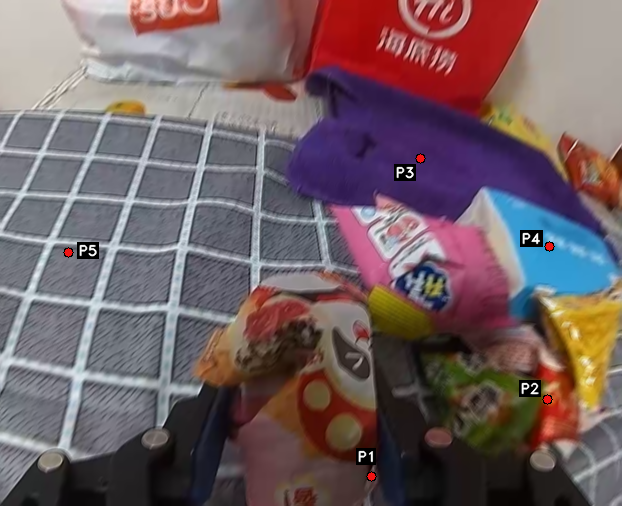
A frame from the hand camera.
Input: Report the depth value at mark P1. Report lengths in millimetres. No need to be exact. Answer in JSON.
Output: {"estimate_mm": 85}
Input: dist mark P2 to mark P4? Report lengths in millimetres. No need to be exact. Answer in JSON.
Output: {"estimate_mm": 105}
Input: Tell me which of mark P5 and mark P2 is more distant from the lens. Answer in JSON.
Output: {"estimate": "mark P5"}
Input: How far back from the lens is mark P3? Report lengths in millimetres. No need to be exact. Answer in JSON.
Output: {"estimate_mm": 345}
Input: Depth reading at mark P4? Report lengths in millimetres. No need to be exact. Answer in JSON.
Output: {"estimate_mm": 203}
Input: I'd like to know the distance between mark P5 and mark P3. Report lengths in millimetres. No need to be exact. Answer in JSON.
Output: {"estimate_mm": 316}
